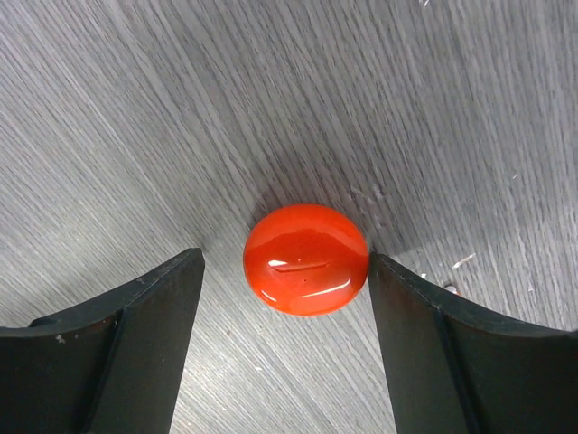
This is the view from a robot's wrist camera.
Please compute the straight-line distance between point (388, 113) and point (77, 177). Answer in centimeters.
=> 12 cm
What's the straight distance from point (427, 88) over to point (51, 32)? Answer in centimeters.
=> 13 cm
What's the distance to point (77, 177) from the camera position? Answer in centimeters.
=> 14 cm
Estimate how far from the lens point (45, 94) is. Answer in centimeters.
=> 12 cm
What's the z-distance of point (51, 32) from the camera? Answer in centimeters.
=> 11 cm
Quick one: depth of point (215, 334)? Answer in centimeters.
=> 18 cm
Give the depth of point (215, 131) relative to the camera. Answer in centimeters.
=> 13 cm
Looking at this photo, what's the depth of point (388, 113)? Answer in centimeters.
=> 12 cm
